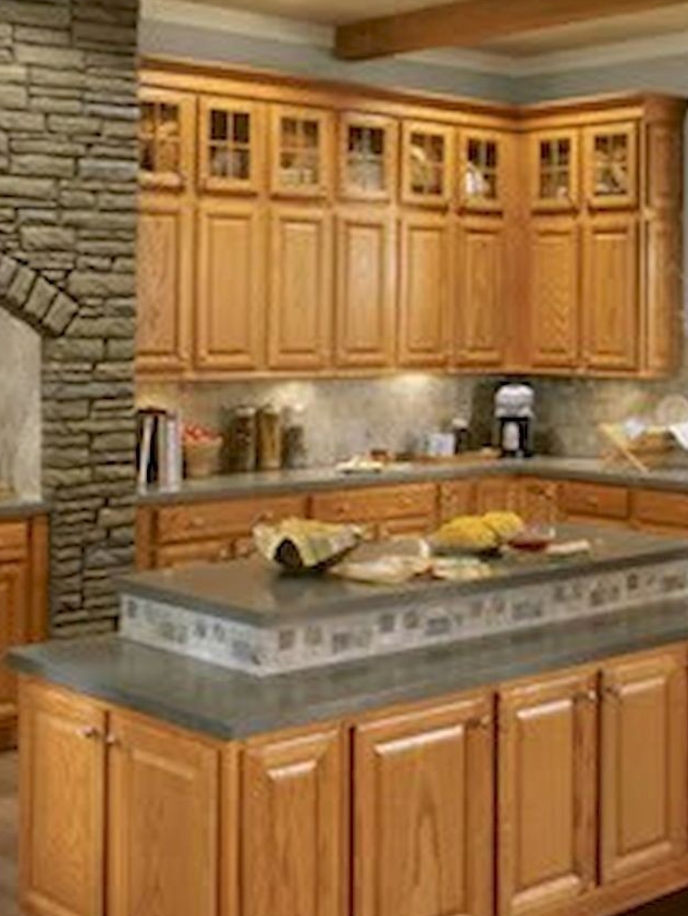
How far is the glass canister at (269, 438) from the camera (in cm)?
802.3
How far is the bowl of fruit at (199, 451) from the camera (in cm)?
766.4
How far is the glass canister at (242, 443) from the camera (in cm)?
792.2
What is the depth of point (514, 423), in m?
8.875
